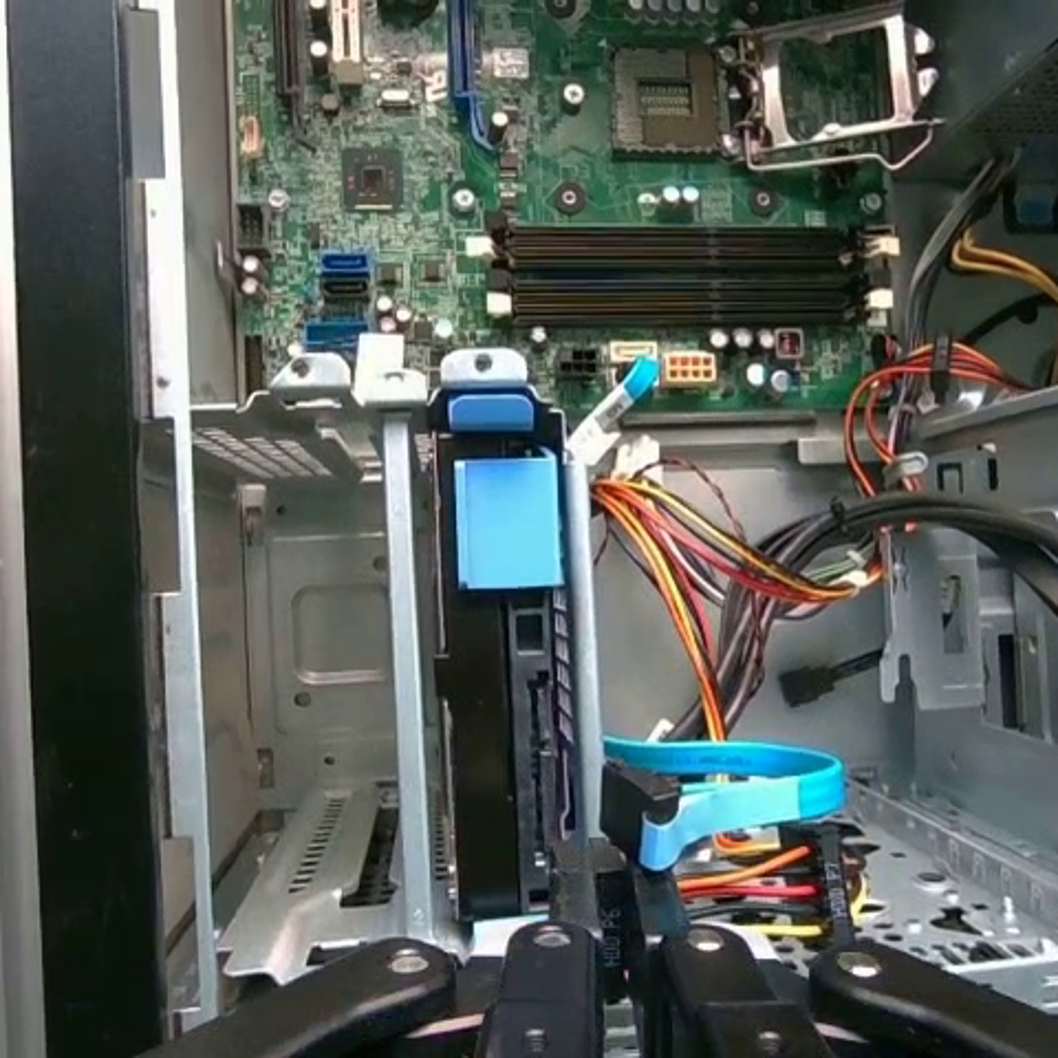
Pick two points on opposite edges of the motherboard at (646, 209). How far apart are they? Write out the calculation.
Actual span ≈ 24.0 cm
Edge pixels: (239, 209), (887, 209)
Span in pixels = 887 − 239 = 648 px
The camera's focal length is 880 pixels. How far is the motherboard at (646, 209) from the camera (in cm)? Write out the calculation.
Distance from the camera = focal length × actual span / span in pixels = 880 × 24.0 / 648 = 32.6 cm
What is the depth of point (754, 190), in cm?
32.9
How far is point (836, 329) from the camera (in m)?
0.33
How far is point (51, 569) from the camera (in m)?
0.15
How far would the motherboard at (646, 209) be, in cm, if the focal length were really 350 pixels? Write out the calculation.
Distance from the camera = focal length × actual span / span in pixels = 350 × 24.0 / 648 = 13.0 cm
